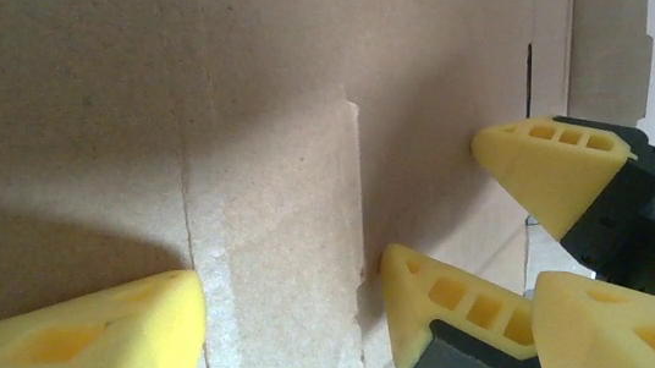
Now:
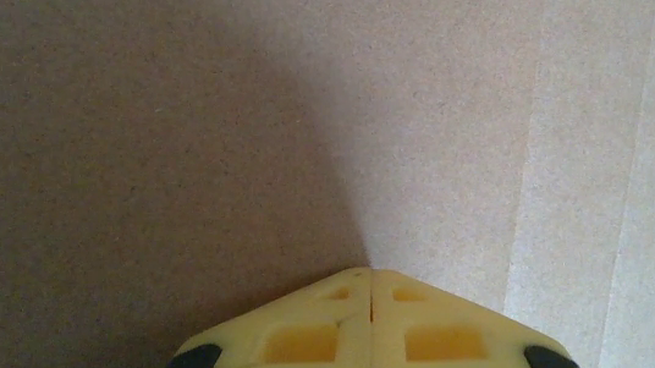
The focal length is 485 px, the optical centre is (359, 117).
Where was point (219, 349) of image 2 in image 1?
on the gripper
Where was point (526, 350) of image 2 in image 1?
on the gripper
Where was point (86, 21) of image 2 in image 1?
out of view
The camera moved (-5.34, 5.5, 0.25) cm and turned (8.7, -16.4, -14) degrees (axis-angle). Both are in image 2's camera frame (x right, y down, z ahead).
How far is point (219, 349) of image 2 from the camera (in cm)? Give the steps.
In image 1: it moves with the camera, so can't triangulate
Depth: about 6.4 cm
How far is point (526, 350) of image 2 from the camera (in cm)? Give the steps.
In image 1: it moves with the camera, so can't triangulate
Depth: about 6.3 cm
